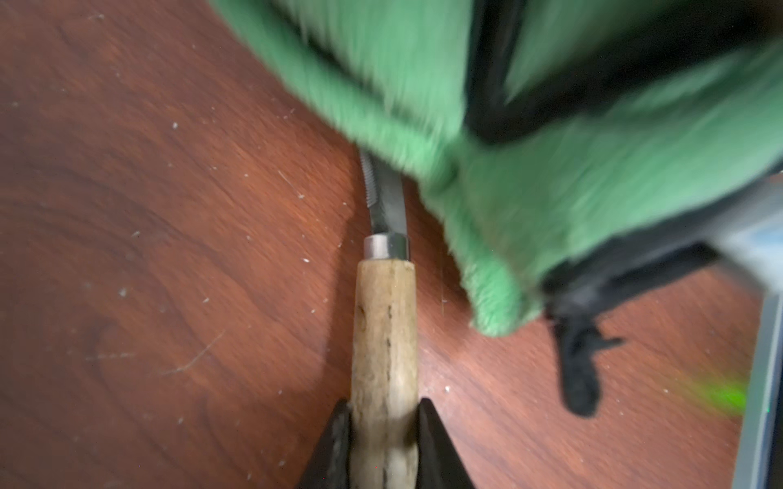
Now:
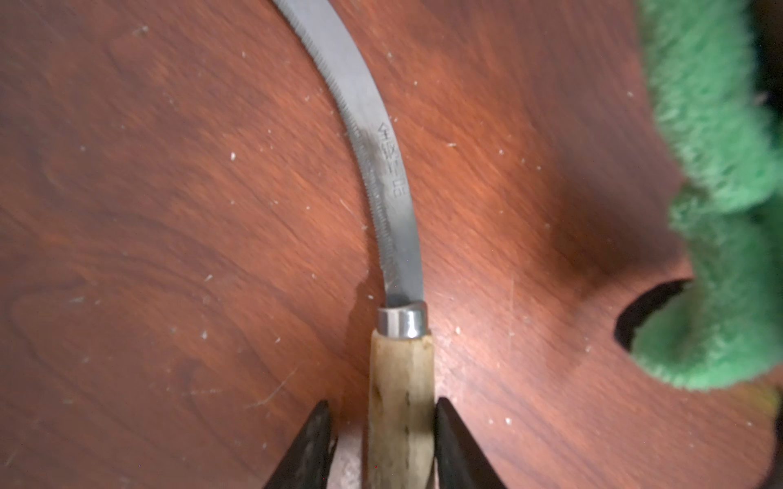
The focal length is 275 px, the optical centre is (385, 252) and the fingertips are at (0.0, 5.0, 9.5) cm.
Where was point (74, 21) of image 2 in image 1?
[31, 3]
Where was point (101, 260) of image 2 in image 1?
[13, 209]
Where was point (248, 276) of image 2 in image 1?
[178, 234]
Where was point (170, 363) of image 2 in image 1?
[77, 322]
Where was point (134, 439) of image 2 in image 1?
[14, 414]
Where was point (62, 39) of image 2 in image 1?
[15, 14]
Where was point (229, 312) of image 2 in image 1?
[154, 269]
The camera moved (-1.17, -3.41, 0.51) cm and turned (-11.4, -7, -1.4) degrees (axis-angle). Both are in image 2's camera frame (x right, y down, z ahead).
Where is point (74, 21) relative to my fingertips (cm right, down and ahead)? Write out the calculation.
In image 1: (31, 3)
Lens distortion: small
Corrected for the turn = (31, 3) rotated by (11.4, 7, 1.4) degrees = (53, -77)
Parallax in y = -77 - 21 = -98 px
Pixels from centre = -77 - 252 = -329 px
Depth = (focal length · move down - pixels from centre · move ahead) / parallax = (275 · (-3.41) - (-329) · 0.51) / (-98) = (-937.75 - (-167.79)) / (-98) = -769.96 / (-98) = 7.9 cm
Right of the camera ≈ -8.9 cm
Down from the camera ≈ -6.2 cm
Offset = (right, down, depth) - fingertips = (-8.9, -6.2, 7.9) - (0.0, 5.0, 9.5) = (-8.9, -11.2, -1.6) cm
Between the fingers? no
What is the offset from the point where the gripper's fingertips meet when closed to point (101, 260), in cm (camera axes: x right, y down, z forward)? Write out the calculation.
In image 1: (13, 209)
Lens distortion: small
Corrected for the turn = (13, 209) rotated by (11.4, 7, 1.4) degrees = (81, 153)
Parallax in y = 153 - 260 = -107 px
Pixels from centre = 153 - 252 = -99 px
Depth = (focal length · move down - pixels from centre · move ahead) / parallax = (275 · (-3.41) - (-99) · 0.51) / (-107) = (-937.75 - (-50.49)) / (-107) = -887.26 / (-107) = 8.3 cm
Right of the camera = (x - centre x) · depth / focal length = (101 - 385) · 8.3 / 275 = -8.6 cm
Down from the camera = (y - centre y) · depth / focal length = (260 - 252) · 8.3 / 275 = 0.2 cm
Offset = (right, down, depth) - fingertips = (-8.6, 0.2, 8.3) - (0.0, 5.0, 9.5) = (-8.6, -4.8, -1.2) cm
Between the fingers? no
